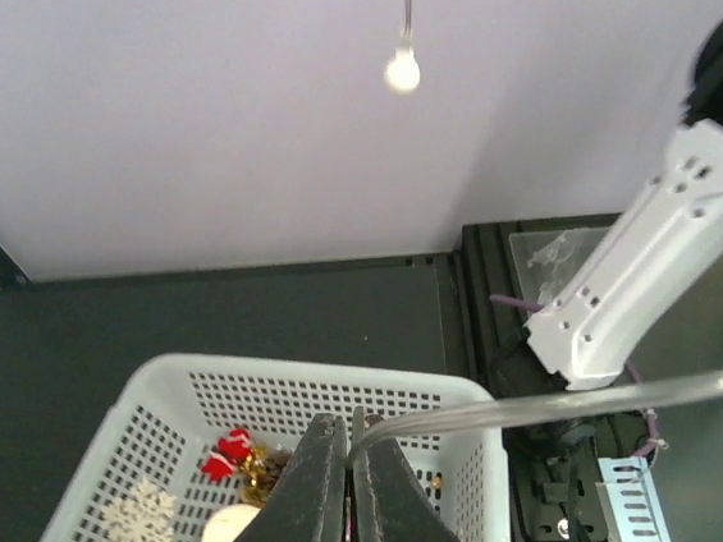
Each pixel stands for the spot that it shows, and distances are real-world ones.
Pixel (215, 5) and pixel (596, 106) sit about 439 mm from each other.
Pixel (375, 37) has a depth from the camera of 528 mm.
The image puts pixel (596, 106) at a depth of 587 mm.
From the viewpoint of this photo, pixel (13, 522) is 508 mm away.
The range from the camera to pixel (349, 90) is 572 mm.
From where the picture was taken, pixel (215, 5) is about 505 mm away.
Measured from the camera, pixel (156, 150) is 635 mm away.
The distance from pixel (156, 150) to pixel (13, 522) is 445 mm.
